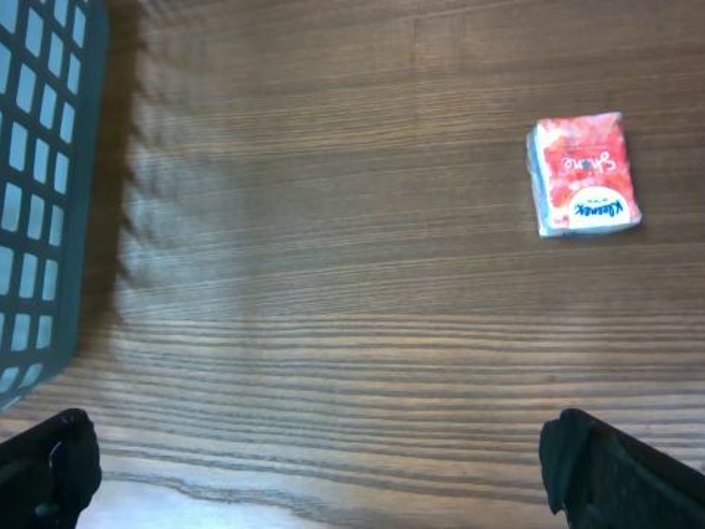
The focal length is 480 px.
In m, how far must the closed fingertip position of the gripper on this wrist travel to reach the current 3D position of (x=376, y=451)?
0.241

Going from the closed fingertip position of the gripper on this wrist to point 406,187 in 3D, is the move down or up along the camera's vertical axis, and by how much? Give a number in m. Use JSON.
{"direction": "up", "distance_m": 0.089}

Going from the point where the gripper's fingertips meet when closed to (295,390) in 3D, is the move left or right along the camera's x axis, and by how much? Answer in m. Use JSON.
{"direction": "left", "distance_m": 0.033}

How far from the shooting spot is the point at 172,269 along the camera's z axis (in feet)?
1.140

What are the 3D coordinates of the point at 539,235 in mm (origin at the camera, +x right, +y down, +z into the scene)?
(126, -19, 329)

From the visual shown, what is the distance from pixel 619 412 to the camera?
309 mm

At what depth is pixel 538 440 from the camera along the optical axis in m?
0.310

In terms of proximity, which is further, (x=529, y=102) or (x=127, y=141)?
(x=127, y=141)

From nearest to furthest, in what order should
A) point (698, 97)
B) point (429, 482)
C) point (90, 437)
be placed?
point (90, 437), point (429, 482), point (698, 97)

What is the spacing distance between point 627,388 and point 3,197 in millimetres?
390

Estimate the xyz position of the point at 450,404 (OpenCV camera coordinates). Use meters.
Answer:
(0.064, 0.092, 0.318)

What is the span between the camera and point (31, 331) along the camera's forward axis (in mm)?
281

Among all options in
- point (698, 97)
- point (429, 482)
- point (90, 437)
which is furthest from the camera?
point (698, 97)

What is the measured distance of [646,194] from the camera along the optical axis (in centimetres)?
32.7

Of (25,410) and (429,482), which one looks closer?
(429,482)

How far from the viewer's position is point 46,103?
29.0cm

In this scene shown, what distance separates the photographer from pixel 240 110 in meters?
0.363

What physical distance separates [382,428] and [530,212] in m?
0.178

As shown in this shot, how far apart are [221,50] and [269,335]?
228 millimetres

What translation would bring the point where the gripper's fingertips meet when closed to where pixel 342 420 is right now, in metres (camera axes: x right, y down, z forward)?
(-0.001, 0.072, 0.227)

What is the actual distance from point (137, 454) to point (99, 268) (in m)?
0.140

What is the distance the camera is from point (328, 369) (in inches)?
12.89

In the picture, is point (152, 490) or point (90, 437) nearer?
point (90, 437)

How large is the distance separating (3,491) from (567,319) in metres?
0.318

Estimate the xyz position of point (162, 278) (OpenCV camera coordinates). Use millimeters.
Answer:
(-142, 10, 347)

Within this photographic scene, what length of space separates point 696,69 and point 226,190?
340 millimetres

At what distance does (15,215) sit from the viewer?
0.861 feet
